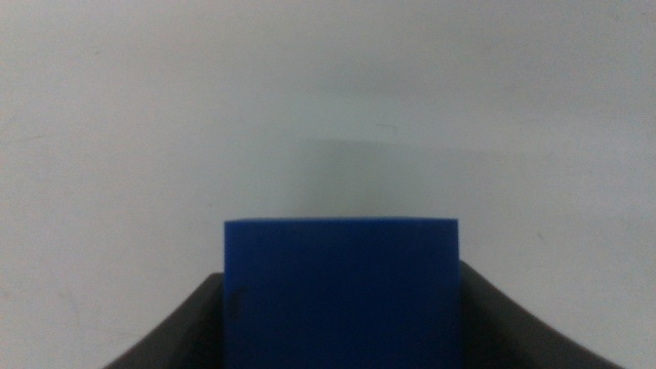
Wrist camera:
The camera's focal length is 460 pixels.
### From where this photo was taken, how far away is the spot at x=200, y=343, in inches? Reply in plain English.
Its depth is about 3.6 in.

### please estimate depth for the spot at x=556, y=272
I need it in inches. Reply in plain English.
Depth: 13.6 in.

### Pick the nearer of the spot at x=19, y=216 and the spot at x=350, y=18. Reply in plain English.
The spot at x=19, y=216 is closest.

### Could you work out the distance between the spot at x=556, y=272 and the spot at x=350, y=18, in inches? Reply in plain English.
Straight line: 9.8 in.

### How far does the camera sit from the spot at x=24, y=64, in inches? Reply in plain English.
About 12.7 in.

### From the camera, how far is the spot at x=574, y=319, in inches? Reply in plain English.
Looks like 13.3 in.

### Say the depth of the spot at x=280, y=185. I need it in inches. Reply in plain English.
13.0 in, roughly.

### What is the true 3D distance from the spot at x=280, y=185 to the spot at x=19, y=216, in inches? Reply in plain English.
Estimated: 6.7 in.

